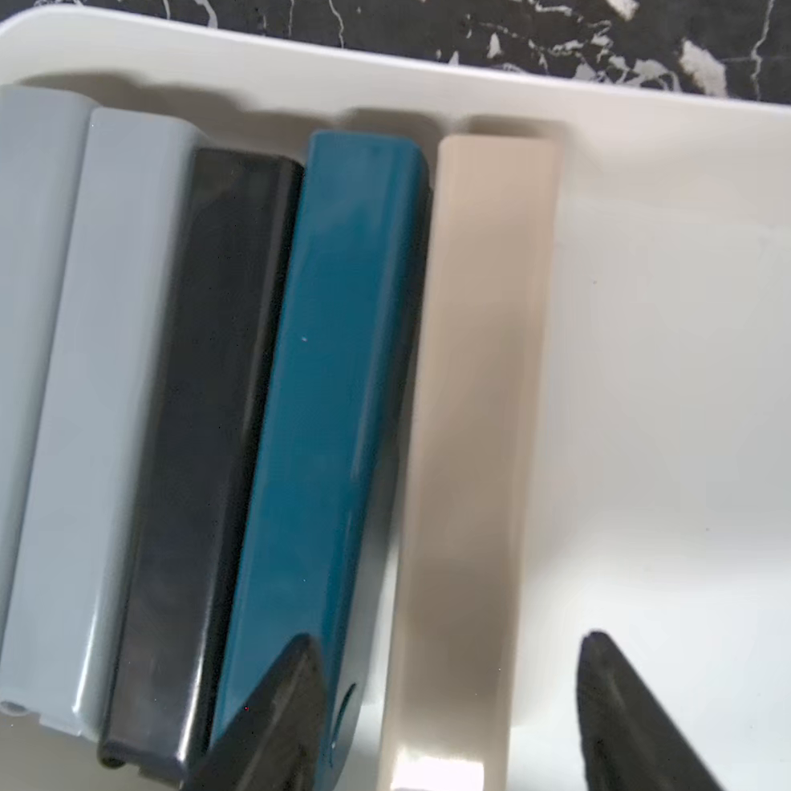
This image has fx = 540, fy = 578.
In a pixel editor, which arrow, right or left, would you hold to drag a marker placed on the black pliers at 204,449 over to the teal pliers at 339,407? right
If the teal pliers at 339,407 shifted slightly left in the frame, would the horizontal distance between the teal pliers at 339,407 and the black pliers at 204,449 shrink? yes
